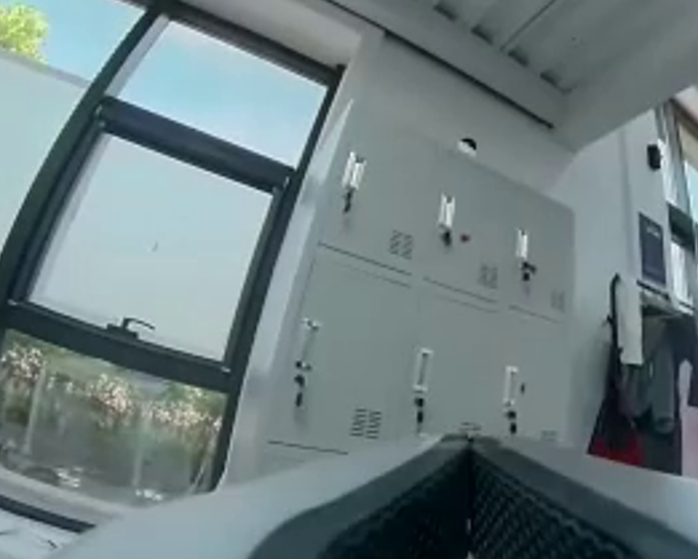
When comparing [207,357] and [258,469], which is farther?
[207,357]

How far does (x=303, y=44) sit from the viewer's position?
182.2cm

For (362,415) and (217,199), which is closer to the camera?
(362,415)

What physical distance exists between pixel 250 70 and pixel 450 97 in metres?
0.98

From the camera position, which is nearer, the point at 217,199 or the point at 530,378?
the point at 530,378

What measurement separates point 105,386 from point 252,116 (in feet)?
4.07

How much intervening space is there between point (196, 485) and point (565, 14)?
255.9cm

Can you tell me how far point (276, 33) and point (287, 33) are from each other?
0.06 metres

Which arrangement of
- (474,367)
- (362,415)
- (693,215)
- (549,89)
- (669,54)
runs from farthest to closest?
(693,215)
(549,89)
(669,54)
(474,367)
(362,415)

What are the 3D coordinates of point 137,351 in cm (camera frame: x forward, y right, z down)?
(145.4, -76.3, 26.2)

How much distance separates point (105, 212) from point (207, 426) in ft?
2.87

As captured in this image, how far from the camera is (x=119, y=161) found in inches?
60.97

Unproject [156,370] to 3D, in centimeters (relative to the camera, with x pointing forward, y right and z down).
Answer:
(146.5, -69.8, 32.8)

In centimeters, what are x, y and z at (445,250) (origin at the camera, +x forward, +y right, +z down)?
(106.9, 25.7, -7.9)

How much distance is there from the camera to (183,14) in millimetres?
1723

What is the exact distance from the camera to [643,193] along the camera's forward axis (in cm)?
220.9

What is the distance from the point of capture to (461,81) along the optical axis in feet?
6.07

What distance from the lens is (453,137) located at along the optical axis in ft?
5.76

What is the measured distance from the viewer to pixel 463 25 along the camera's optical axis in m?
1.77

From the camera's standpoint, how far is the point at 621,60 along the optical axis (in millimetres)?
1563

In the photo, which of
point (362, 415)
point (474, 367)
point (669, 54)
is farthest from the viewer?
point (669, 54)

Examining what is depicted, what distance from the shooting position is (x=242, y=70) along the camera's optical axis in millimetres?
1816

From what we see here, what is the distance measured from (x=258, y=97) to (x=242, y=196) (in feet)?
1.67
